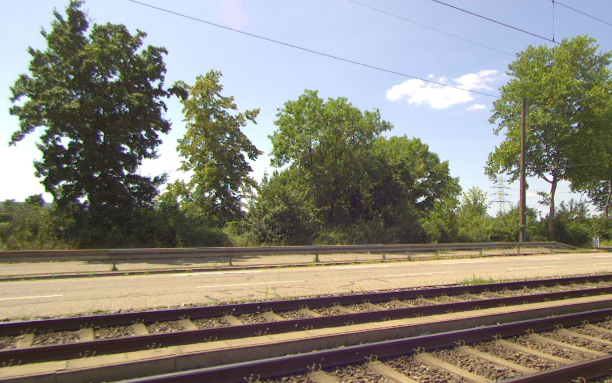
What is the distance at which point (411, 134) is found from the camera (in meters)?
79.2

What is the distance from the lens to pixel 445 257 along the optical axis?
21.6m

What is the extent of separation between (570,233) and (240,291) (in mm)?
39082

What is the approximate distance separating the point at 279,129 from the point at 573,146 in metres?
27.2

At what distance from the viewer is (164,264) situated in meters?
16.0

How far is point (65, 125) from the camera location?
20.1m

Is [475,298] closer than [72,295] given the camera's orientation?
Yes

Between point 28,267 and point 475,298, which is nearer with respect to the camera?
point 475,298

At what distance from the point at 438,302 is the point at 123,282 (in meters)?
8.40

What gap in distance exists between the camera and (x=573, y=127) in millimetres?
36598

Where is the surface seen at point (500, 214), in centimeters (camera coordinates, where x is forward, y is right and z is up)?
(3666, 1672, -184)

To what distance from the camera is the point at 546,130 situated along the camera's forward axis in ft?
113

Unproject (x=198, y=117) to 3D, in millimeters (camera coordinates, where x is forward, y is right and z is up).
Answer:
(25296, -5959, 3914)

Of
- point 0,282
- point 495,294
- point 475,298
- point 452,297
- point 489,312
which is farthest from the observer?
point 0,282

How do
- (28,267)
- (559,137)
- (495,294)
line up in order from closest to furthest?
(495,294), (28,267), (559,137)

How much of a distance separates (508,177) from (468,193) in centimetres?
593

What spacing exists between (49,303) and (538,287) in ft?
35.0

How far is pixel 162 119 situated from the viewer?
75.0 ft

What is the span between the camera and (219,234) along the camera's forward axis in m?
21.0

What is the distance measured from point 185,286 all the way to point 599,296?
9167 mm

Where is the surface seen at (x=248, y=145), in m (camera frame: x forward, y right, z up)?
(27.03, -3.43, 2.65)

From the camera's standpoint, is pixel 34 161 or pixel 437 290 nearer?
pixel 437 290

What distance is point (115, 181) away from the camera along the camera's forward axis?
19064 millimetres
